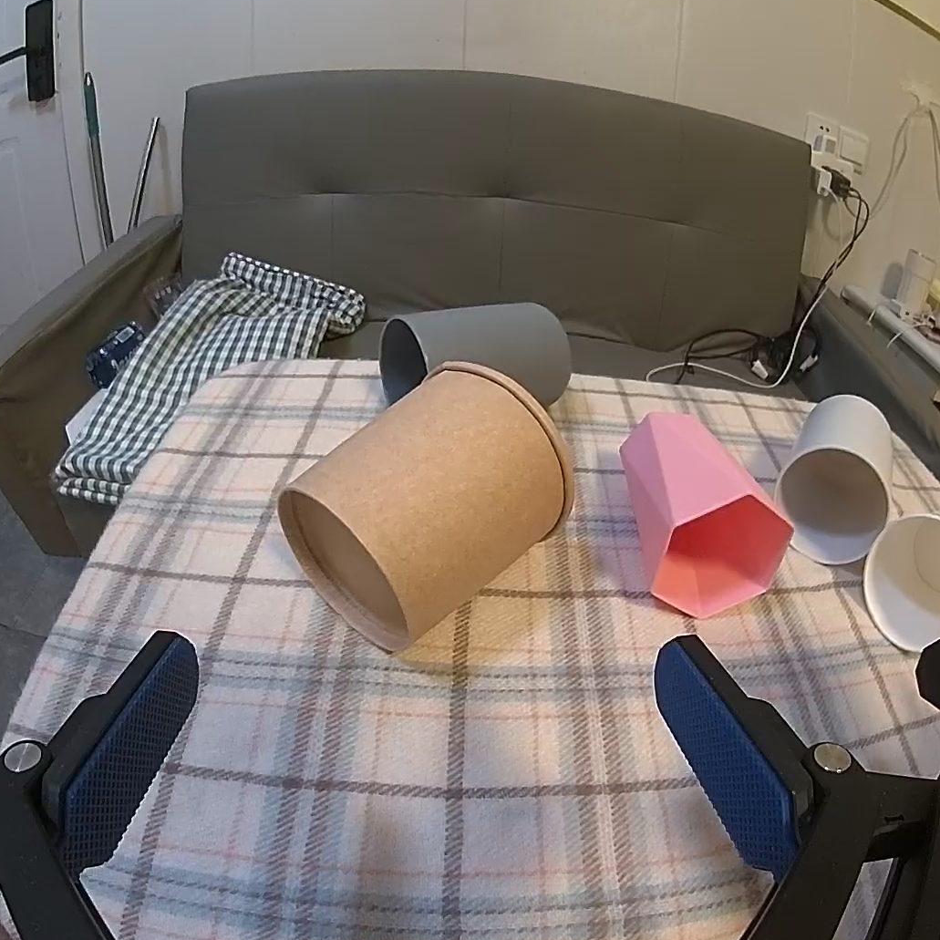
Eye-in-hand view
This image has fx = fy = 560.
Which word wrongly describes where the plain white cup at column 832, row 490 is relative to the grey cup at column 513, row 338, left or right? left
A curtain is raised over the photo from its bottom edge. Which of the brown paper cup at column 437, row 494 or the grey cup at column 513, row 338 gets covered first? the brown paper cup
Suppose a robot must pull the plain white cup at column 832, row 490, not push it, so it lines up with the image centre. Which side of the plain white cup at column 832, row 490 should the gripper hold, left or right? left
